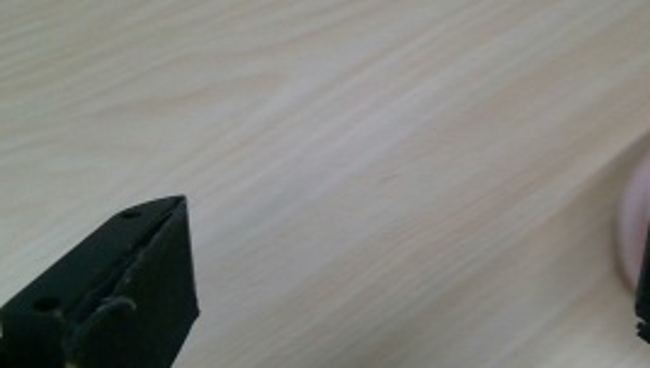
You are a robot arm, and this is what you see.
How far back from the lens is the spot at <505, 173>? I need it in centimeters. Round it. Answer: Its depth is about 20 cm.
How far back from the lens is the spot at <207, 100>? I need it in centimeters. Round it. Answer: Its depth is about 20 cm.
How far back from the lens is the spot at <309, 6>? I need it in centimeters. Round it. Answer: Its depth is about 23 cm.
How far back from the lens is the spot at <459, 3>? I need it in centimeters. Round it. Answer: Its depth is about 23 cm.
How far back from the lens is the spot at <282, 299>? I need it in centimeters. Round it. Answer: Its depth is about 17 cm.
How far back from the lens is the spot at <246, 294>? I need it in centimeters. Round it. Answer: Its depth is about 17 cm.
